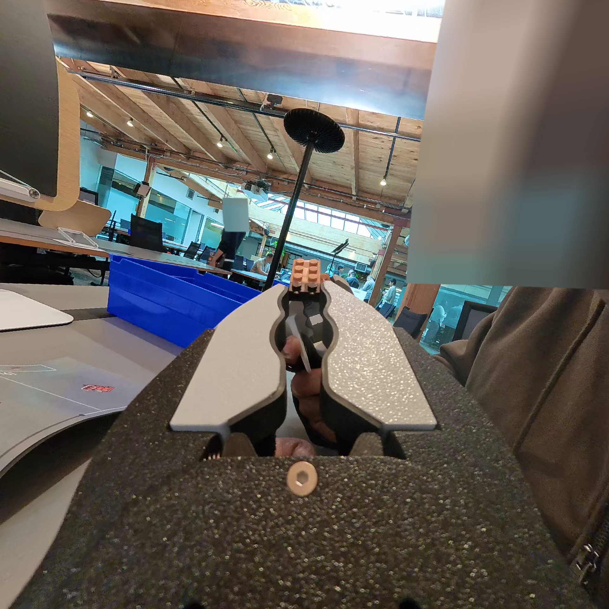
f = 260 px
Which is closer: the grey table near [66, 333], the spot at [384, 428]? The spot at [384, 428]
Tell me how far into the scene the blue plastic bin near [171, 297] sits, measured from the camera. About 40 cm
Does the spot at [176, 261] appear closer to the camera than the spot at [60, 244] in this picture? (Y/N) N
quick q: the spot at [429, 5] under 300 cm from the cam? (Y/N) Y
